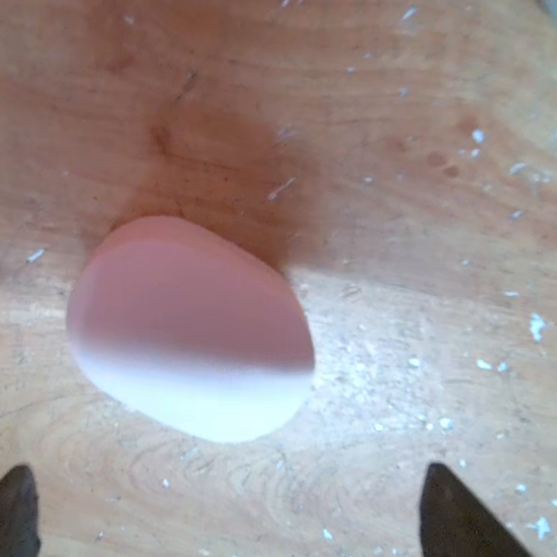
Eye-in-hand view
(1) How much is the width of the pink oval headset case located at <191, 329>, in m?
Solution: about 0.060 m
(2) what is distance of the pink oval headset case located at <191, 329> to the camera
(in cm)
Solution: about 10.8 cm
